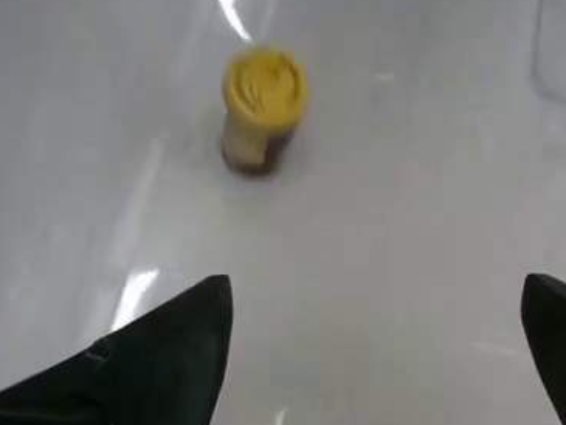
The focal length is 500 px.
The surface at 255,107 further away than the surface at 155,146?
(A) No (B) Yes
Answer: A
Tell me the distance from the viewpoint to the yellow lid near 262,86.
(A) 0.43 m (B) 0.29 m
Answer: B
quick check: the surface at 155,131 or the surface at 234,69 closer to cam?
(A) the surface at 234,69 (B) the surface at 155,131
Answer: A
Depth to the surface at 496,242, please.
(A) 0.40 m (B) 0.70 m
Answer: A
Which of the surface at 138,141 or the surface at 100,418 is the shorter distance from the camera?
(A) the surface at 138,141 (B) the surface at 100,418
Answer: B
